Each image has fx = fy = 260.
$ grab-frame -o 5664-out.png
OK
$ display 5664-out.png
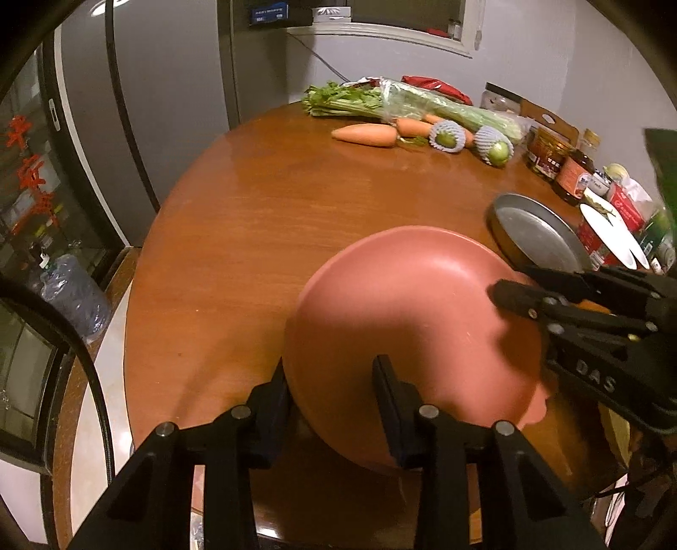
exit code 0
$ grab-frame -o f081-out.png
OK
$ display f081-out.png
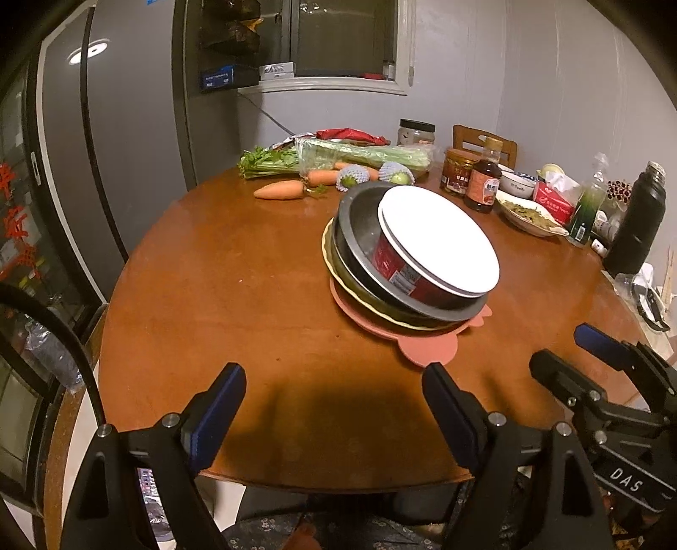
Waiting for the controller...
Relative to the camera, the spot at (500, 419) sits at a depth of 6.8 centimetres.
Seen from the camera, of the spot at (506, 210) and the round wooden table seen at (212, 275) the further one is the spot at (506, 210).
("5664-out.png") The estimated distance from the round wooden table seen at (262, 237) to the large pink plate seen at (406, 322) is 12.5 centimetres.
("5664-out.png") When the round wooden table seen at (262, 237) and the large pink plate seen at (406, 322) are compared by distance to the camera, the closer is the large pink plate.
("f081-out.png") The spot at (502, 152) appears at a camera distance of 107.1 centimetres.
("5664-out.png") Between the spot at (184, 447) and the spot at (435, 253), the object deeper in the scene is the spot at (435, 253).
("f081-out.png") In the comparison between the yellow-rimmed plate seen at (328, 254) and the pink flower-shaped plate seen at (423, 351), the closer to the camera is the pink flower-shaped plate.
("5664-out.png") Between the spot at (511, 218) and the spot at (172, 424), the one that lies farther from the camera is the spot at (511, 218).
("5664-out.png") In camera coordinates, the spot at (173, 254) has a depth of 18.1 centimetres.
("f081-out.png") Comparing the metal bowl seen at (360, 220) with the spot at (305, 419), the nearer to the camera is the spot at (305, 419).
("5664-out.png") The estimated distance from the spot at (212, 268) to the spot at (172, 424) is 13.0 centimetres.
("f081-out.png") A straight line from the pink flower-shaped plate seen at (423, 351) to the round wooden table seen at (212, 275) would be 22.8 centimetres long.
